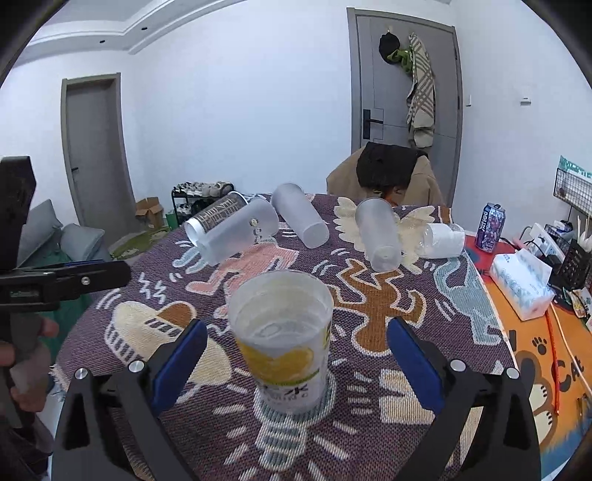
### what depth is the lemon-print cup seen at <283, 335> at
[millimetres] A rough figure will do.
110 mm

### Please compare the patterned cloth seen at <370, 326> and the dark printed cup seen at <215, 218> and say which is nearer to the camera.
The patterned cloth

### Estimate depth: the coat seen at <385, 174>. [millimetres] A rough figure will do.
918 mm

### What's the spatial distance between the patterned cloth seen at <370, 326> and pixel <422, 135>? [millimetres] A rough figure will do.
1564 mm

